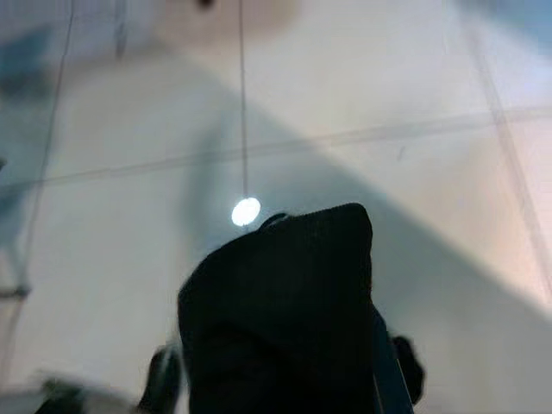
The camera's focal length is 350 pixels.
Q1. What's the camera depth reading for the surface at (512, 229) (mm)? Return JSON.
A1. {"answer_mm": 671}

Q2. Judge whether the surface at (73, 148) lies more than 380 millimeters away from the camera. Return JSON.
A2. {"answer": true}

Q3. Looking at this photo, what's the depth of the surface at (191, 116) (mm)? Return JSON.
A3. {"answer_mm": 902}

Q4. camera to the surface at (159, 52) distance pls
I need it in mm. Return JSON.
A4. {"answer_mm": 1000}

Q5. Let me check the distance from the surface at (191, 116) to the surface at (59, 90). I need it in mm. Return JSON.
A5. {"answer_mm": 441}

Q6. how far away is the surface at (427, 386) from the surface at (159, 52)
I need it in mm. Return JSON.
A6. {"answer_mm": 1040}

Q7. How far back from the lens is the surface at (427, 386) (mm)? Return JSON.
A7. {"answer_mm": 608}

